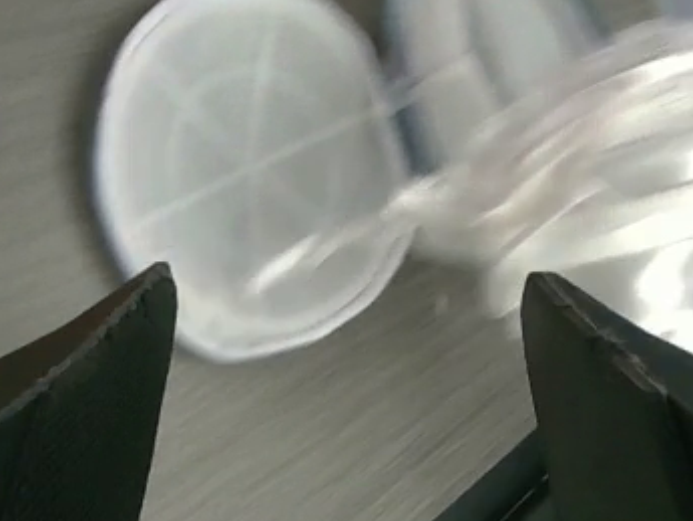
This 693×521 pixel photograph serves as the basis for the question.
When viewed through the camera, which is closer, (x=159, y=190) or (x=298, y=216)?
(x=159, y=190)

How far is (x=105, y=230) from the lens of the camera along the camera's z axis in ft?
1.022

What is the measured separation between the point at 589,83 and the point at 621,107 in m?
0.014

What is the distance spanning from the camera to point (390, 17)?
15.36 inches

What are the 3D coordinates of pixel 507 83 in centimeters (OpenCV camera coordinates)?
(8.5, -9.4, 40.9)

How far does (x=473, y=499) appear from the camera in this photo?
43.7 cm

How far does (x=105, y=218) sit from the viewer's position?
300 millimetres

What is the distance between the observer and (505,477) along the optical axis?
1.499 feet

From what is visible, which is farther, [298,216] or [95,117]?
[298,216]

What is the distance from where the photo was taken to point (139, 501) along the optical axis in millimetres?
127

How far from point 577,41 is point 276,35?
0.187 metres

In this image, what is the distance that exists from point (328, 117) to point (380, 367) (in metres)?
0.126

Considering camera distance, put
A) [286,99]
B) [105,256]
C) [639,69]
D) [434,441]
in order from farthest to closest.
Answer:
[434,441] > [286,99] > [105,256] > [639,69]

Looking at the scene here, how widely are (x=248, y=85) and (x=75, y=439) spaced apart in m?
0.270

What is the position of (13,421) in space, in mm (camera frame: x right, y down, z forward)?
(-32, 16, 79)

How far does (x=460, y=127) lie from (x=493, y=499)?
0.209 m

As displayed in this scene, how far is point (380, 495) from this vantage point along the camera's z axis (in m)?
0.394

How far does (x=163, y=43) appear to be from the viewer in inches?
12.44

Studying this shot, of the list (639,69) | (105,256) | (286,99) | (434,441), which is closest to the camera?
(639,69)

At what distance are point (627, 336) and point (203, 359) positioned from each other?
0.253m

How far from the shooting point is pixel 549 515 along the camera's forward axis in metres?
0.474

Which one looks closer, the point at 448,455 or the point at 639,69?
the point at 639,69

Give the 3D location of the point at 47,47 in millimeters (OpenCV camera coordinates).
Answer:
(-116, -82, 302)
